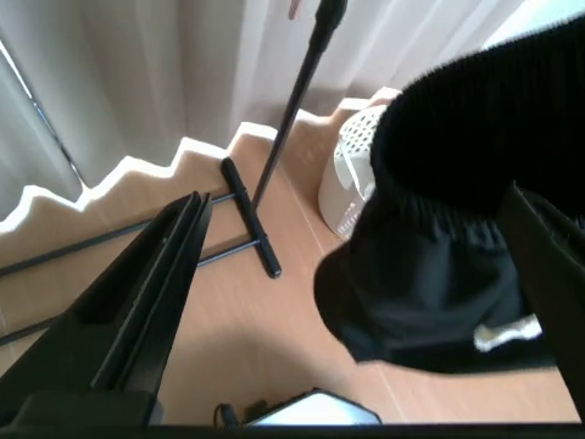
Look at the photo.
Point (93,29) and point (63,116): which is further from the camera?
Options: point (93,29) | point (63,116)
=> point (63,116)
Point (77,74) and point (204,183): which is further from the camera?
Options: point (204,183) | point (77,74)
=> point (204,183)
Point (305,135) and point (223,104): which is further from the camera?
Options: point (305,135) | point (223,104)
=> point (305,135)
